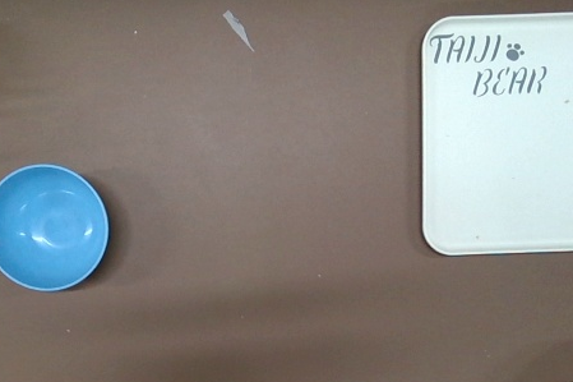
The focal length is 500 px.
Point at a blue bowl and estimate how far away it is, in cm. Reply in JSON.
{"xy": [45, 225], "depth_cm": 56.0}
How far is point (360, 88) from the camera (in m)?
0.555
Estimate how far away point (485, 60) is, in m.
0.549
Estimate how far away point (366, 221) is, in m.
0.567
